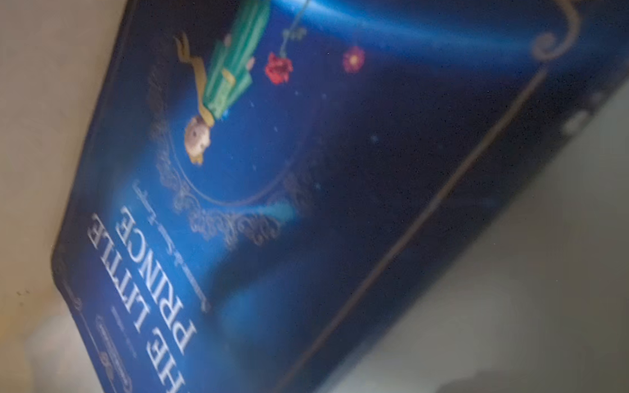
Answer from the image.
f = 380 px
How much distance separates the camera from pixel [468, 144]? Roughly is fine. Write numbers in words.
three inches
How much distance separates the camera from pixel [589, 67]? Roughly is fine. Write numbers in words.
three inches
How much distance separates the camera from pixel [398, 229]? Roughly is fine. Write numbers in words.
three inches
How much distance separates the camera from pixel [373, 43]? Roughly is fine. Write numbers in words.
three inches
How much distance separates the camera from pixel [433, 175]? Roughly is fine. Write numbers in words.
three inches
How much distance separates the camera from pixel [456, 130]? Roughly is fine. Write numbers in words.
three inches
